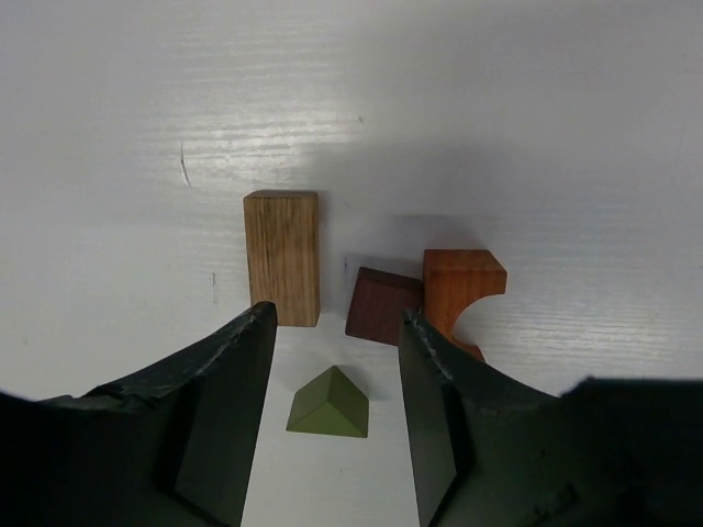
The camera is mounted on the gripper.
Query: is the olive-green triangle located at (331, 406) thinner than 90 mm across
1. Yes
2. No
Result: 1
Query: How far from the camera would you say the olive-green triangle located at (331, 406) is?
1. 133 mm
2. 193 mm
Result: 2
